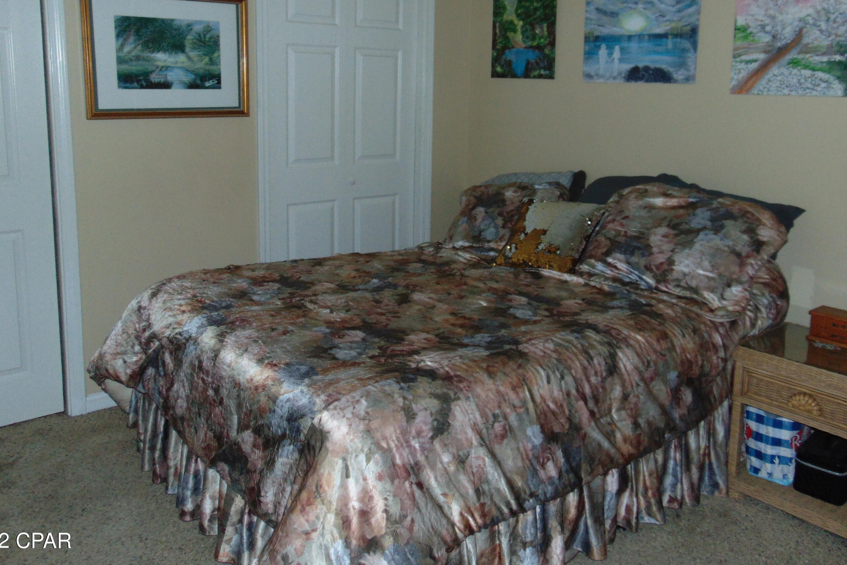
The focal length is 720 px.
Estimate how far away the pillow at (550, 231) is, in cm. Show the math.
Opposite edges: (496, 263), (604, 205)
Real size ≈ 56.4 cm
Size in pixels = √((604 - 496)² + (263 - 205)²) = 123 px
Depth = focal length × real size / size in pixels = 720 × 56.4 / 123 = 330.1 cm
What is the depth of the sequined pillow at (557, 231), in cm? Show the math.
Opposite edges: (496, 264), (605, 205)
Real size ≈ 56.3 cm
Size in pixels = √((605 - 496)² + (264 - 205)²) = 124 px
Depth = focal length × real size / size in pixels = 720 × 56.3 / 124 = 326.9 cm
